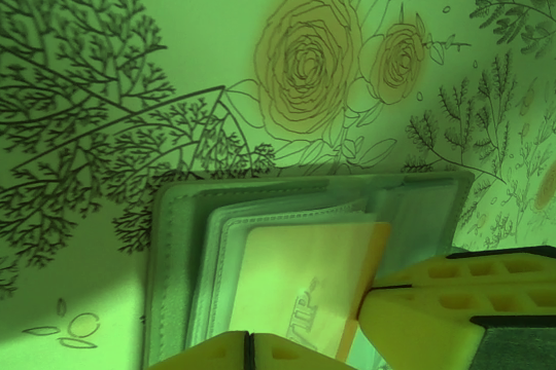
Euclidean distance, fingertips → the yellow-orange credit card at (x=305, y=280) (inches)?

1.5 inches

